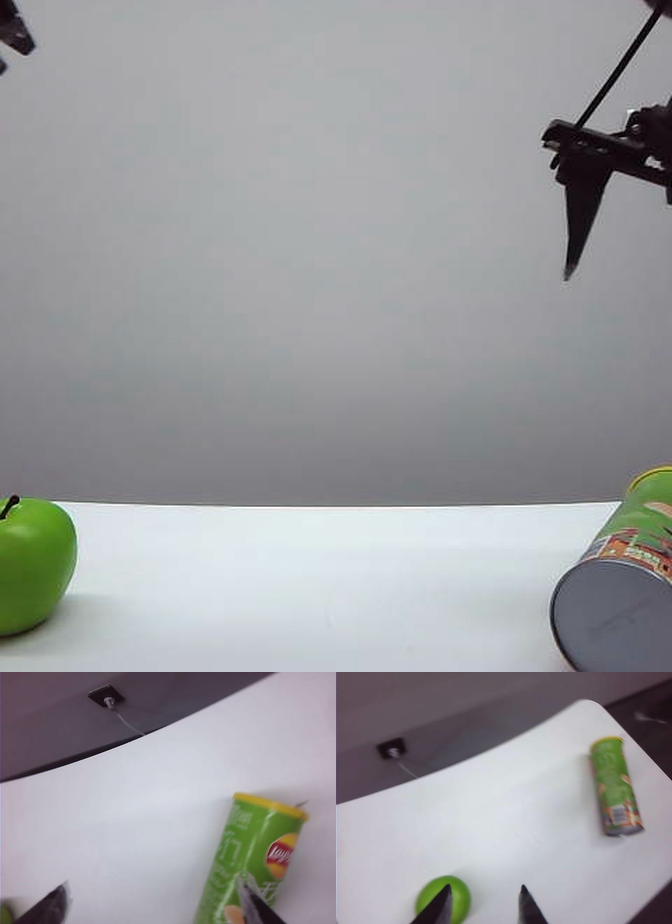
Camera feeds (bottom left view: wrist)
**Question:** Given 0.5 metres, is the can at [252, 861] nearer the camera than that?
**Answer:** yep

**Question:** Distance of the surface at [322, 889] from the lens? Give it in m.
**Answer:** 0.250

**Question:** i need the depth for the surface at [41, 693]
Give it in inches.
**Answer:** 29.5

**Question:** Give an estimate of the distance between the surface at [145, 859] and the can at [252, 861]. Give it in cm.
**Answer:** 15.8

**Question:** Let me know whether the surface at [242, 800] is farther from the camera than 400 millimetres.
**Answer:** nope

